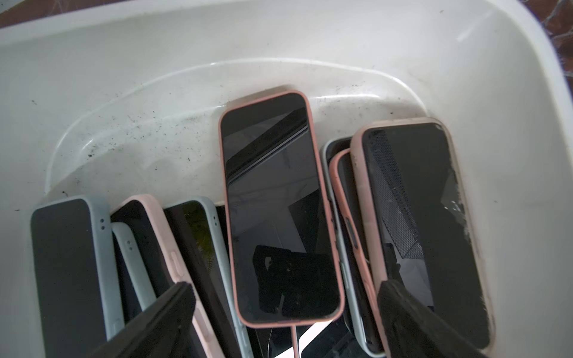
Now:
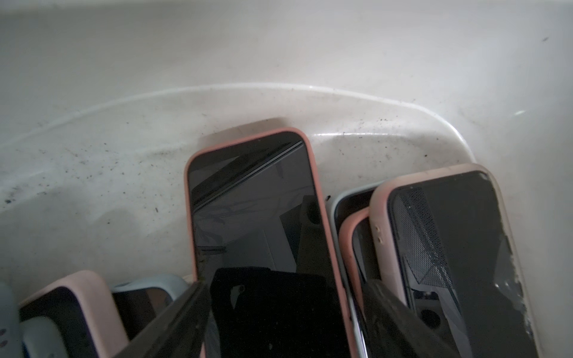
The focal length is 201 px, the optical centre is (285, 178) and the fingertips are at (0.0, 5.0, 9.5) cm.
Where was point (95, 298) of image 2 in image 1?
[154, 208]
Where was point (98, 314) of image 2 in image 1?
[157, 218]
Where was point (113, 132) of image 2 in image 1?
[160, 101]
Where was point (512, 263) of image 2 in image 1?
[457, 190]
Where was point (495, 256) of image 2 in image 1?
[443, 184]
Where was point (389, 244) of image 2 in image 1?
[362, 165]
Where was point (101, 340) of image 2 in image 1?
[160, 236]
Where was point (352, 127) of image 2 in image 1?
[330, 93]
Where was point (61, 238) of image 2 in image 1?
[125, 181]
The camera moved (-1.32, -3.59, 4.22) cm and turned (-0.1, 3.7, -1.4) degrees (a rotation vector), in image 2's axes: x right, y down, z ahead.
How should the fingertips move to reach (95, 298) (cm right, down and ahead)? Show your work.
Match in image 1: (154, 208)
Lens distortion: small
With the camera's turn undone = (154, 208) rotated by (0.1, -3.7, 1.4) degrees = (134, 206)
Parallax in y = 206 - 298 = -92 px
Pixels from centre = 206 - 178 = 28 px
Depth = (focal length * move down - pixels from centre * move ahead) / parallax = (201 * (-3.59) - 28 * 4.22) / (-92) = (-721.59 - 118.16) / (-92) = -839.75 / (-92) = 9.1 cm
Right of the camera: about -8.7 cm
Down from the camera: about 5.2 cm
From the fingertips = (right, down, depth) - fingertips = (-8.7, 5.2, 9.1) - (0.0, 5.0, 9.5) = (-8.7, 0.2, -0.4) cm
Would the fingertips close on that exact spot? no
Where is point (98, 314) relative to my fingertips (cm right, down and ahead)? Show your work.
Match in image 1: (157, 218)
Lens distortion: small
With the camera's turn undone = (157, 218) rotated by (0.1, -3.7, 1.4) degrees = (137, 216)
Parallax in y = 216 - 314 = -98 px
Pixels from centre = 216 - 178 = 38 px
Depth = (focal length * move down - pixels from centre * move ahead) / parallax = (201 * (-3.59) - 38 * 4.22) / (-98) = (-721.59 - 160.36) / (-98) = -881.95 / (-98) = 9.0 cm
Right of the camera: about -8.4 cm
Down from the camera: about 5.7 cm
From the fingertips = (right, down, depth) - fingertips = (-8.4, 5.7, 9.0) - (0.0, 5.0, 9.5) = (-8.4, 0.7, -0.5) cm
Would the fingertips close on that exact spot? no
